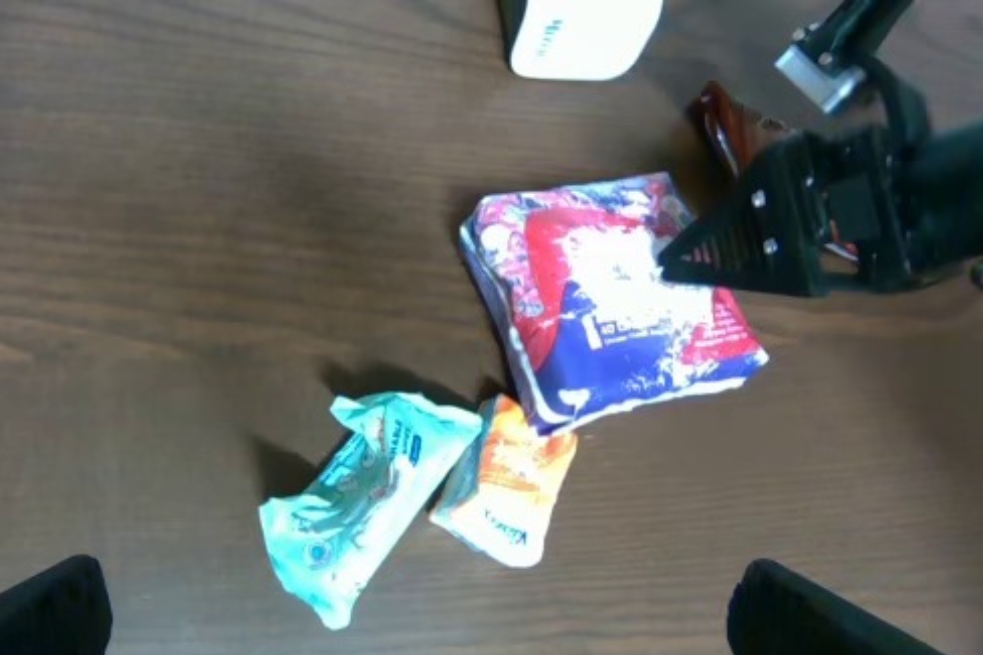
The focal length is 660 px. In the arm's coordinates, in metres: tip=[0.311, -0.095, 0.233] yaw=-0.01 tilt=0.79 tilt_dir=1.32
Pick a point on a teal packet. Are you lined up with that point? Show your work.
Teal packet: pixel (333, 527)
Where the gripper would land, going straight down: (303, 575)
Gap right in the picture: about 0.012 m
Gap up in the picture: about 0.021 m
Picture right, in the arm's axes = (cos(yaw), sin(yaw)) = (cos(-0.01), sin(-0.01)) = (1.000, -0.010)
Picture up, in the arm's axes = (-sin(yaw), cos(yaw)) = (0.010, 1.000)
Move = gap right * picture right + gap up * picture up = 0.012 * (1.000, -0.010) + 0.021 * (0.010, 1.000) = (0.012, 0.021) m
Goal = tip + move = (0.311, -0.095) + (0.012, 0.021) = (0.323, -0.074) m
Distance to move = sqrt(0.012^2 + 0.021^2) = 0.024 m
Lined up (within 0.02 m)? 0.024 >= 0.02, so no
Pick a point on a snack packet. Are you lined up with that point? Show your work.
Snack packet: pixel (494, 510)
Where the gripper would land, going straight down: (303, 575)
Gap right in the picture: about 0.090 m
Gap up in the picture: about 0.030 m
Picture right, in the arm's axes = (cos(yaw), sin(yaw)) = (cos(-0.01), sin(-0.01)) = (1.000, -0.010)
Picture up, in the arm's axes = (-sin(yaw), cos(yaw)) = (0.010, 1.000)
Move = gap right * picture right + gap up * picture up = 0.090 * (1.000, -0.010) + 0.030 * (0.010, 1.000) = (0.090, 0.029) m
Goal = tip + move = (0.311, -0.095) + (0.090, 0.029) = (0.401, -0.066) m
Distance to move = sqrt(0.090^2 + 0.029^2) = 0.095 m
Lined up (within 0.02 m)? 0.095 >= 0.02, so no
